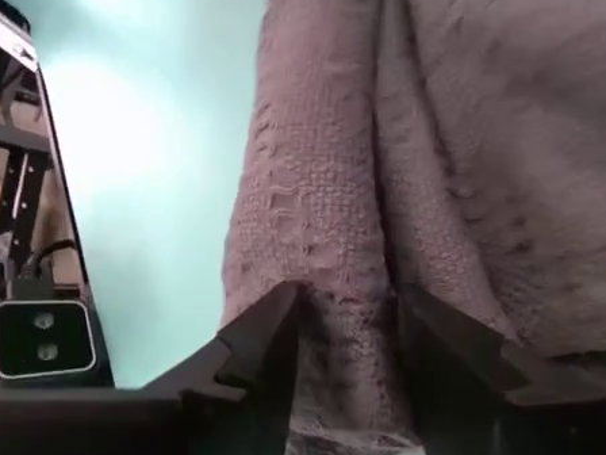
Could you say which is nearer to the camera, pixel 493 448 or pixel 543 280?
pixel 493 448

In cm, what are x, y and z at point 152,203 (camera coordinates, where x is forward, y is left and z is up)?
(24.8, 8.6, 1.4)

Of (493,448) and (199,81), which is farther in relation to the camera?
(199,81)

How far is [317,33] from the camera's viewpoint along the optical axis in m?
0.127

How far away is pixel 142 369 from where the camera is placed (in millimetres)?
220

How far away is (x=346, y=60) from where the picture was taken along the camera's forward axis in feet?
0.405

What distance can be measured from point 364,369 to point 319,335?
0.013 meters

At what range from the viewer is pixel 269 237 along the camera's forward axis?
4.36 inches

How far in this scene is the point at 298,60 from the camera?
0.411 ft

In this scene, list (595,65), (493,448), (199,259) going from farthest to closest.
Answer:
(199,259), (595,65), (493,448)

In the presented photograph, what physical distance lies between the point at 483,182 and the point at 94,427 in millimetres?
111

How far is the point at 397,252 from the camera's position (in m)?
0.115

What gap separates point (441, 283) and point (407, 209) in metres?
0.022

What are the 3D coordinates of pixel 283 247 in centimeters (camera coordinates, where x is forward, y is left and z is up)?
(10.9, 0.5, -0.5)

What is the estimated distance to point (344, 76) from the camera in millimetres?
122

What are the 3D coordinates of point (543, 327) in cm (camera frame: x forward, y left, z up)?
(10.4, -5.7, -2.4)

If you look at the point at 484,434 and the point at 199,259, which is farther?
the point at 199,259

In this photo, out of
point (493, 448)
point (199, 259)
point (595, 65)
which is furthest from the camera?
point (199, 259)

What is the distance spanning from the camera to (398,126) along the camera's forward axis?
126 mm

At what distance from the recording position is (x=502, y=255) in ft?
0.372

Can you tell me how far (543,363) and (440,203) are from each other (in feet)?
0.189

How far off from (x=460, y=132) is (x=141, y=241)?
0.615 ft
